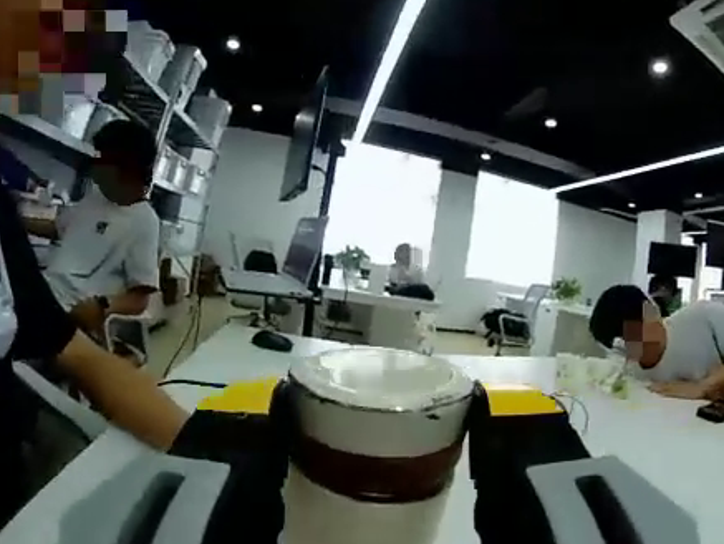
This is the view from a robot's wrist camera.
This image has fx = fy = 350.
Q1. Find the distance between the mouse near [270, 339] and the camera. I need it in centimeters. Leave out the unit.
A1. 80.4

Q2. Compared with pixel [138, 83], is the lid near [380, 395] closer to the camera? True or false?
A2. true

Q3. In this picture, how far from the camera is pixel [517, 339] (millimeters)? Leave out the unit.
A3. 2828

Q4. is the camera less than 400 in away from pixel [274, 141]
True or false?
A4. true

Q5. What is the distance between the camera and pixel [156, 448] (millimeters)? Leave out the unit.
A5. 314

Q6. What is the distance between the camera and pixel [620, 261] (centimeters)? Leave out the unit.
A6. 468.4

